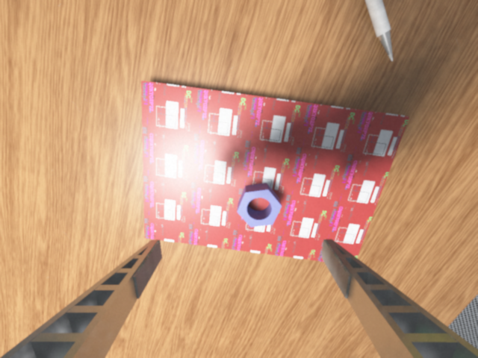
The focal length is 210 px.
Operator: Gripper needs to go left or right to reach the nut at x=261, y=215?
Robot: Right
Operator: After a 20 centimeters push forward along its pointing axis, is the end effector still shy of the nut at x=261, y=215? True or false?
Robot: False
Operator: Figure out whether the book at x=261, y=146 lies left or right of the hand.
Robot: Right
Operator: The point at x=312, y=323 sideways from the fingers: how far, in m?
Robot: Right 0.103 meters
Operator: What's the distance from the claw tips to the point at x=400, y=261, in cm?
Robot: Approx. 24.6 centimeters
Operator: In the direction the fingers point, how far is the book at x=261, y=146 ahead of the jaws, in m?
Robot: Approx. 0.094 meters
